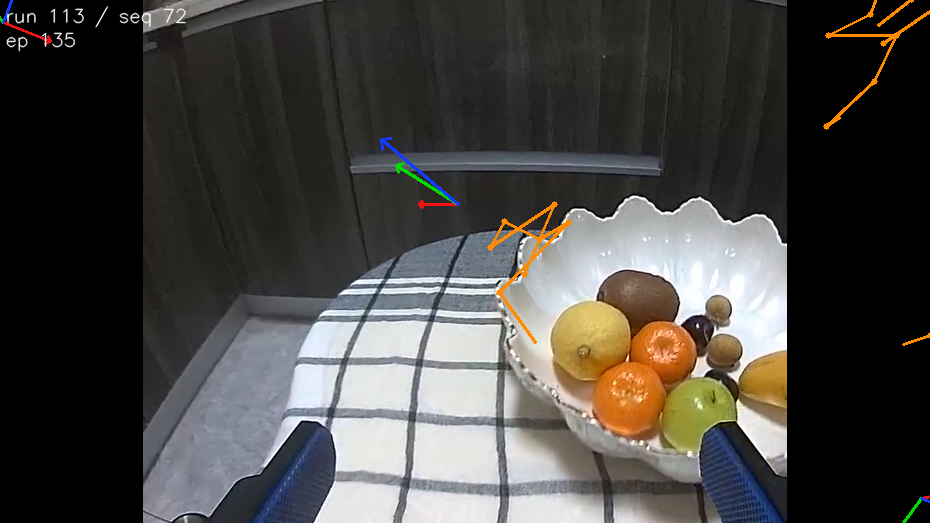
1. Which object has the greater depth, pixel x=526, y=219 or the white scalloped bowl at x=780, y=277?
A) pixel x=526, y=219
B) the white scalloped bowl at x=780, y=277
A) pixel x=526, y=219
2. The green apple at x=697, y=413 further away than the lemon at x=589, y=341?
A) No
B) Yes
A) No
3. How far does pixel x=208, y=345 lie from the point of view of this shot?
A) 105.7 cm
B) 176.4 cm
A) 105.7 cm
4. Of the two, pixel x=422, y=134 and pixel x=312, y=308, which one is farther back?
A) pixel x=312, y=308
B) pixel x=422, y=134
A) pixel x=312, y=308
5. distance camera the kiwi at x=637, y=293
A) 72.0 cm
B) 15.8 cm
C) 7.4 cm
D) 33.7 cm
D) 33.7 cm
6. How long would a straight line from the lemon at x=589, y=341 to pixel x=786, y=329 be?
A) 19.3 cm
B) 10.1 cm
A) 19.3 cm
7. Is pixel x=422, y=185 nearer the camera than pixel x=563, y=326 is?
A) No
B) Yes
A) No
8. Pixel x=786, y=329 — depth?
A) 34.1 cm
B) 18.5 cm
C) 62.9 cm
A) 34.1 cm
